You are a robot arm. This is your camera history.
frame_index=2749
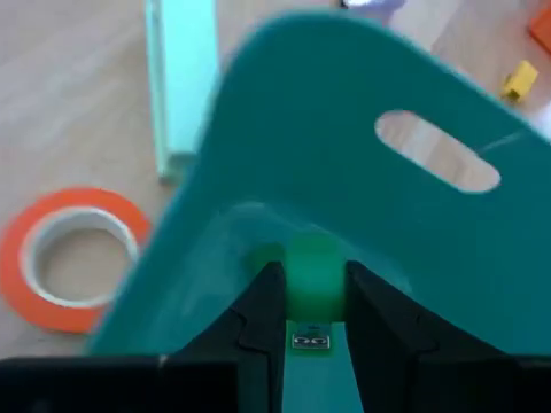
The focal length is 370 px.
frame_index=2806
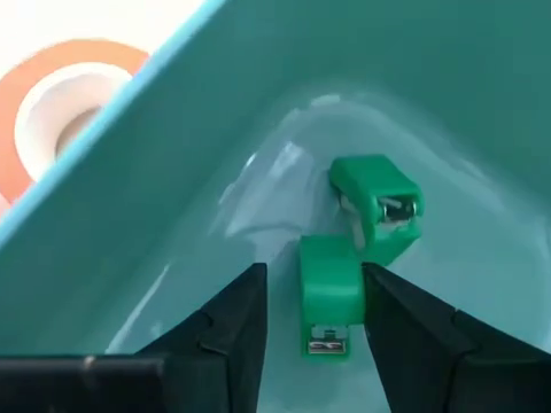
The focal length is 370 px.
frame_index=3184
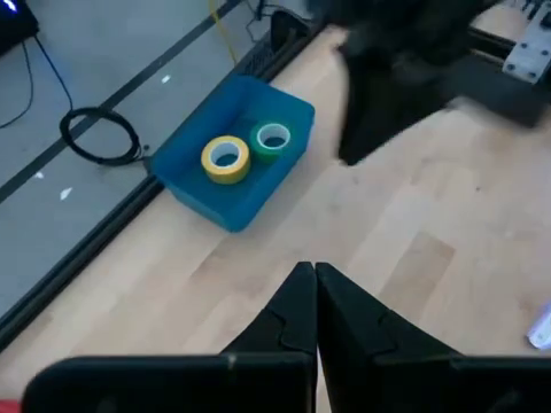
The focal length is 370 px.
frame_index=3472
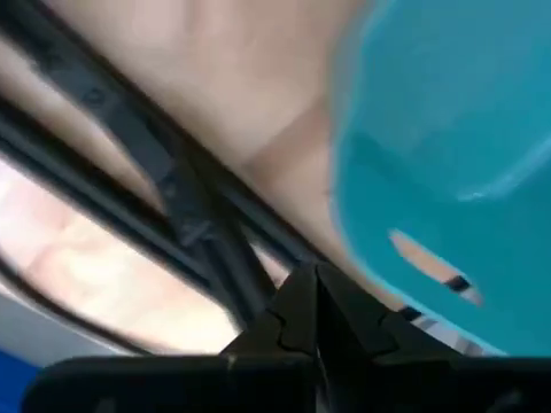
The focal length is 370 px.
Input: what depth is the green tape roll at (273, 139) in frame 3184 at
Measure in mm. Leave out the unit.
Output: 512
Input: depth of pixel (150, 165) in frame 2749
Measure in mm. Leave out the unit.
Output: 205
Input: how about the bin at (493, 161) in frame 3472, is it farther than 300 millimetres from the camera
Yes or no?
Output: No.
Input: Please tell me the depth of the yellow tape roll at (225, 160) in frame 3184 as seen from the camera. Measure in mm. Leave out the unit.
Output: 507
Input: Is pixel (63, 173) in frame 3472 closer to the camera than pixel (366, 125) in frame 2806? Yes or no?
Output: No.
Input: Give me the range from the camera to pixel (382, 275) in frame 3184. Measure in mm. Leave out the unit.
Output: 420
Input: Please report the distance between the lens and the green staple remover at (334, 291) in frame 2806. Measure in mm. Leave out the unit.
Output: 98
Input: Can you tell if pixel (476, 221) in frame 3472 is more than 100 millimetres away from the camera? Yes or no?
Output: Yes.
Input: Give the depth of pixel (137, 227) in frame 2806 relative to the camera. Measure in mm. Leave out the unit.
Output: 102
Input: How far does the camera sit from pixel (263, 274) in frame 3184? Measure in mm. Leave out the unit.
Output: 430
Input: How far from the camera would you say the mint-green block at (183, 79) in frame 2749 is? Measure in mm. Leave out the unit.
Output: 182
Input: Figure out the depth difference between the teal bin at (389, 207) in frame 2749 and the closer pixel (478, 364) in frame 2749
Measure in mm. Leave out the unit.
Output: 147
